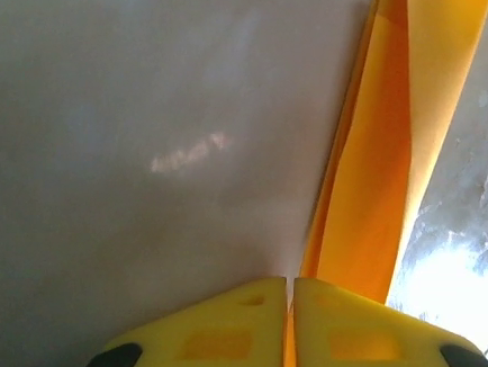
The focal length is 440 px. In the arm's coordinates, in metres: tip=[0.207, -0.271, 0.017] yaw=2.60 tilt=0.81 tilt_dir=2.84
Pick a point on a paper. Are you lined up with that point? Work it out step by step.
Paper: at (379, 168)
Spot straight below the gripper: (277, 290)
Error right in the image ≈ 0.030 m
Error up in the image ≈ 0.022 m
Image right, in the arm's axes = (cos(yaw), sin(yaw)) = (cos(2.60), sin(2.60)) = (-0.857, 0.516)
Image up, in the arm's axes = (-sin(yaw), cos(yaw)) = (-0.516, -0.857)
Move = error right · image right + error up · image up = 0.030 · (-0.857, 0.516) + 0.022 · (-0.516, -0.857) = (-0.037, -0.003) m
New position = tip + move = (0.207, -0.271) + (-0.037, -0.003) = (0.170, -0.274) m
Distance to move = √((-0.037)² + (-0.003)²) = 0.037 m
Lined up (within 0.02 m)? 0.037 ≥ 0.02, so no
